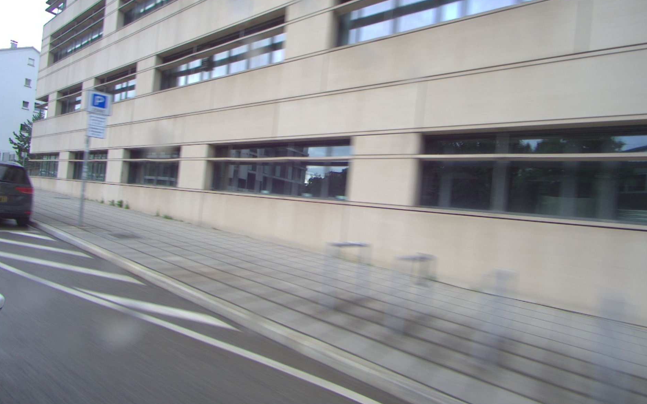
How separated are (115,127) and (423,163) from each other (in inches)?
664

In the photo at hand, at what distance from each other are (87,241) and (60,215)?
5.58 meters

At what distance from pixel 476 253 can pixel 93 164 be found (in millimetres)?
22508

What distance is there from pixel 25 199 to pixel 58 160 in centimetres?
1770

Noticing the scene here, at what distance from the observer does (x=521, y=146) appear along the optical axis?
23.9 feet

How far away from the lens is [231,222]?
470 inches

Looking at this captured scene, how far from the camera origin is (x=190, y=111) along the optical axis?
45.9 feet

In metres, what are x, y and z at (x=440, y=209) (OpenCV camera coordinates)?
(2.83, 0.17, 8.23)

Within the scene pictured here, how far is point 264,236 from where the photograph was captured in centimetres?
1089

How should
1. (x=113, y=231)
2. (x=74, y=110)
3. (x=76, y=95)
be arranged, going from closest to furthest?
(x=113, y=231)
(x=76, y=95)
(x=74, y=110)

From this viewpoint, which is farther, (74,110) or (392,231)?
(74,110)

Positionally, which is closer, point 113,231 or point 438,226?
point 438,226

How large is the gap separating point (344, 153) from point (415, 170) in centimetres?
241

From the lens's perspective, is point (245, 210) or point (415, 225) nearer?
point (415, 225)

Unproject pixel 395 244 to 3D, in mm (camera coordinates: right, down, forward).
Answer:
(1742, 982, 8218)

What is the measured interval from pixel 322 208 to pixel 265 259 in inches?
96.2

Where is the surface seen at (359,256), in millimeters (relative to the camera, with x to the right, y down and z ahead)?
(928, 1376, 8801)

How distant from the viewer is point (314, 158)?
993 centimetres

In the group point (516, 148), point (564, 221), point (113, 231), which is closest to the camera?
point (564, 221)

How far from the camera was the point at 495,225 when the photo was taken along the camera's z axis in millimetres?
6965

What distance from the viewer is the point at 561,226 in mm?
6316

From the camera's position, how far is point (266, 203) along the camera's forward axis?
11.0m

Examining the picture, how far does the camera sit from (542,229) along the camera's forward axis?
21.2ft
